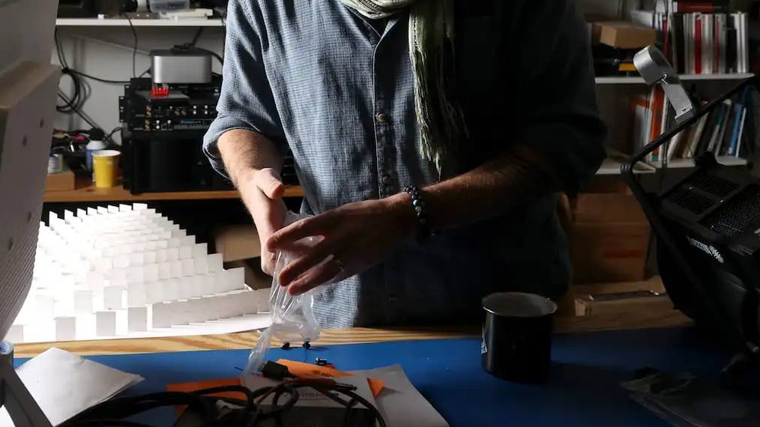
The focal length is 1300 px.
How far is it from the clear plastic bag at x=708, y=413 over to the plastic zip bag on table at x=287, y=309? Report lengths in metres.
About 0.59 metres.

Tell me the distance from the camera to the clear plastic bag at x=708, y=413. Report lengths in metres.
Maybe 1.63 metres.

